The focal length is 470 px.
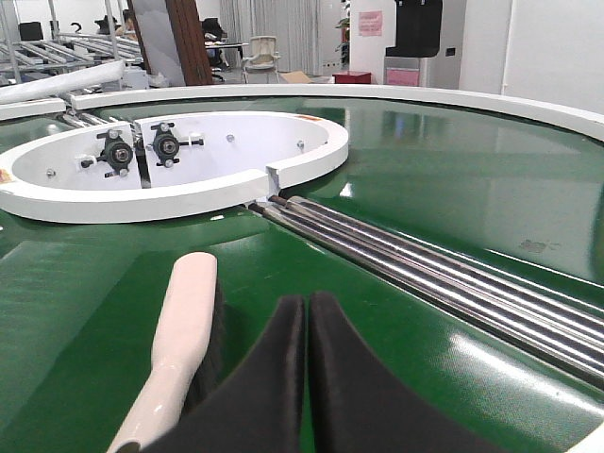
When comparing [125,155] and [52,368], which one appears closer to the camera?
[52,368]

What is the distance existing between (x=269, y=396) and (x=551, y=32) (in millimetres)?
3655

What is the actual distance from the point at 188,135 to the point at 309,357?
3.611ft

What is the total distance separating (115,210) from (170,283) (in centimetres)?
28.0

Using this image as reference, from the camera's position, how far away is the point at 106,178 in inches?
41.06

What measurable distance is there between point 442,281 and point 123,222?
1.338ft

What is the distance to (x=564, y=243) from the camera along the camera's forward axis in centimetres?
53.9

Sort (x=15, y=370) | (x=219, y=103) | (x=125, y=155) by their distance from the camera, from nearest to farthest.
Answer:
(x=15, y=370), (x=125, y=155), (x=219, y=103)

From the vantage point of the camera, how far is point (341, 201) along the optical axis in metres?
0.686

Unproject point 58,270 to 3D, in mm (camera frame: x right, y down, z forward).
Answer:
(-268, 64, 515)

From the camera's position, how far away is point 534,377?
34.9cm

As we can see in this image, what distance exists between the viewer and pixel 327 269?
1.641 feet

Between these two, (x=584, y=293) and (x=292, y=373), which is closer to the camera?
(x=292, y=373)

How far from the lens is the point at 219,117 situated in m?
1.153

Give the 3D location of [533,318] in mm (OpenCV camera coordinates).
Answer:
(200, 93, 412)

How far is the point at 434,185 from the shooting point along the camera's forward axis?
2.404ft

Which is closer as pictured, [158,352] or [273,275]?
[158,352]

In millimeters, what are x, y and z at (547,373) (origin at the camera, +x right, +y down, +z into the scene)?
(181, 120, 352)

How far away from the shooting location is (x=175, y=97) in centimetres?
162.1

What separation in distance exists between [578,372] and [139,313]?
1.205 feet

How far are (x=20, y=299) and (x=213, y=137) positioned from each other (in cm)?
74.8

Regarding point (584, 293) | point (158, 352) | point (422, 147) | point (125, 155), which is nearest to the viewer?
point (158, 352)

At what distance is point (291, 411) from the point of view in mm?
73
